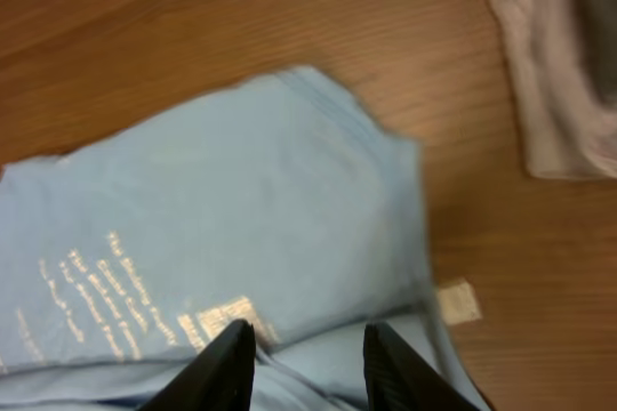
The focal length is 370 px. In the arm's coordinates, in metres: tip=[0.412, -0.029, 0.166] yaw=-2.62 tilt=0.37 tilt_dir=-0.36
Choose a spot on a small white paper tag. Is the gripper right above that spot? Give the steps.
Small white paper tag: pixel (456, 296)
Where the gripper would land: (369, 219)
Gap right in the picture ≈ 0.060 m
Gap up in the picture ≈ -0.050 m
Picture right, in the arm's axes = (cos(yaw), sin(yaw)) = (cos(-2.62), sin(-2.62)) = (-0.867, -0.498)
Picture up, in the arm's axes = (-sin(yaw), cos(yaw)) = (0.498, -0.867)
Move = gap right · picture right + gap up · picture up = 0.060 · (-0.867, -0.498) + (-0.050) · (0.498, -0.867) = (-0.077, 0.013) m
New position = tip + move = (0.412, -0.029) + (-0.077, 0.013) = (0.335, -0.016) m
Length of the move = √((-0.077)² + 0.013²) = 0.078 m
Lined up (within 0.02 m)? 0.078 ≥ 0.02, so no
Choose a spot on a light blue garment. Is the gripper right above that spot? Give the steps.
Light blue garment: pixel (235, 212)
Where the gripper would land: (369, 219)
Gap right in the picture ≈ -0.103 m
Gap up in the picture ≈ 0.000 m
Picture right, in the arm's axes = (cos(yaw), sin(yaw)) = (cos(-2.62), sin(-2.62)) = (-0.867, -0.498)
Picture up, in the arm's axes = (-sin(yaw), cos(yaw)) = (0.498, -0.867)
Move = gap right · picture right + gap up · picture up = -0.103 · (-0.867, -0.498) + 0.000 · (0.498, -0.867) = (0.089, 0.051) m
New position = tip + move = (0.412, -0.029) + (0.089, 0.051) = (0.501, 0.022) m
Length of the move = √(0.089² + 0.051²) = 0.103 m
Lined up (within 0.02 m)? 0.103 ≥ 0.02, so no
